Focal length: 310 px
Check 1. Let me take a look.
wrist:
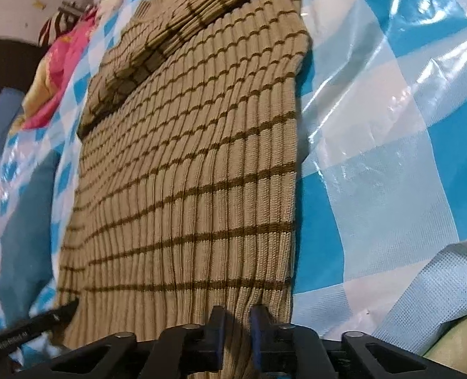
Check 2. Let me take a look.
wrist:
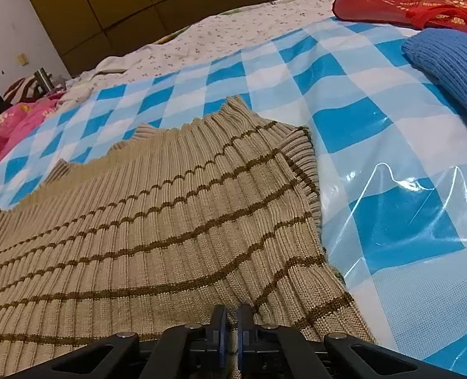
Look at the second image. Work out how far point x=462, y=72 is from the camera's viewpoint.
~165mm
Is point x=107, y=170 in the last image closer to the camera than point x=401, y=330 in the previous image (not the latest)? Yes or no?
no
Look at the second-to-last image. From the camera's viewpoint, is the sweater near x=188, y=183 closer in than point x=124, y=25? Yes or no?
yes
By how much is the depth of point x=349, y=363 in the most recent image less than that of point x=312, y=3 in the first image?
142mm
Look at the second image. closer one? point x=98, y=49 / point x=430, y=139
point x=430, y=139
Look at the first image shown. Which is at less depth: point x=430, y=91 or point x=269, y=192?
point x=430, y=91
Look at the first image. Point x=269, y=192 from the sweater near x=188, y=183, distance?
~56mm
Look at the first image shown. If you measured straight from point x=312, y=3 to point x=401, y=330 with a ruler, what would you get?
~230mm
